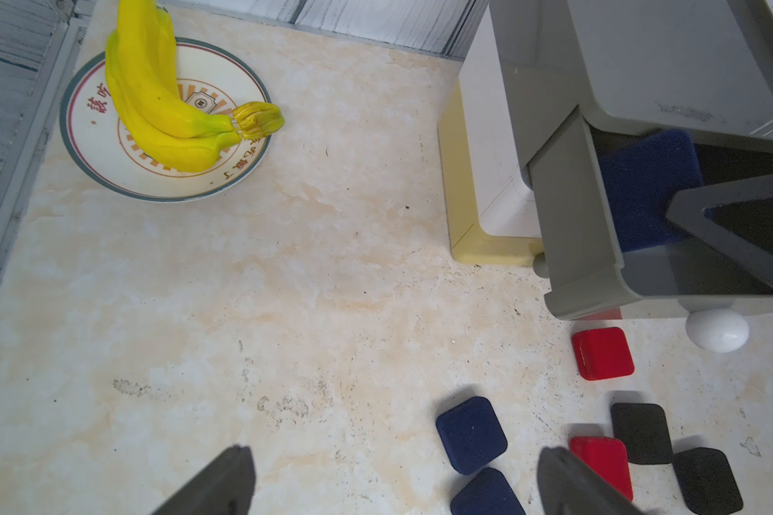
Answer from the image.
Q: Which side edge, left or right, would the plate near (220, 83) leave the frame through if it took the shortest horizontal path out?
A: left
Q: Suppose the plate near (220, 83) gets flicked horizontally so it leaves the picture as soon as possible. Does it go right or left?
A: left
